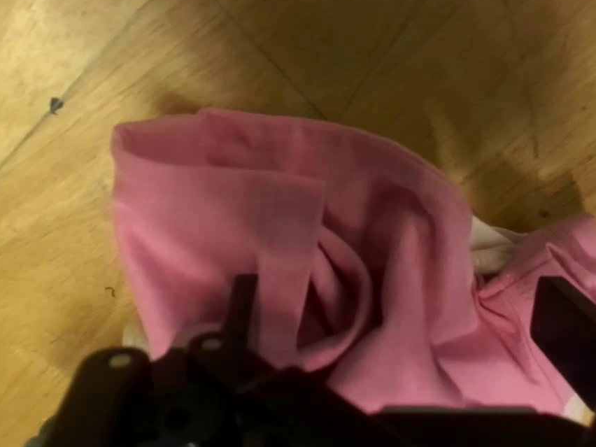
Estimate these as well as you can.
range the surface at x=25, y=294 to the surface at x=339, y=357 (cm) ... 14.4
direct distance the surface at x=416, y=10–the surface at x=543, y=186 (cm) ... 9.2
sensor-to-surface at x=500, y=259 distance (cm) ... 21.7
camera range to the surface at x=339, y=357 (cm) ... 17.0
range to the surface at x=4, y=36 (cm) ... 17.9
the surface at x=25, y=294 distance from lens (cm) ... 22.4
